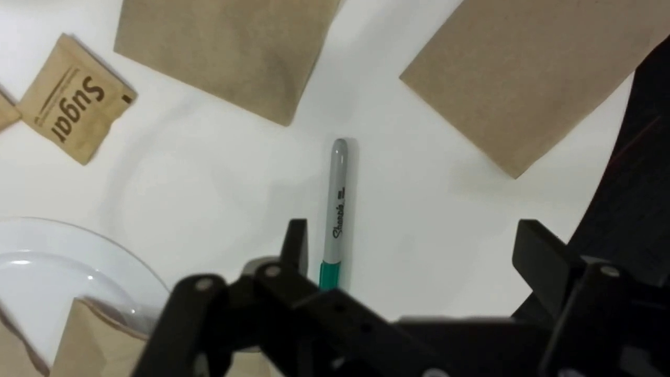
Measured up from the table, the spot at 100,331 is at 20 mm.
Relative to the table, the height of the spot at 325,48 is 0 mm.
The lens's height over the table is 235 mm.
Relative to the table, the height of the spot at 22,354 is 15 mm.
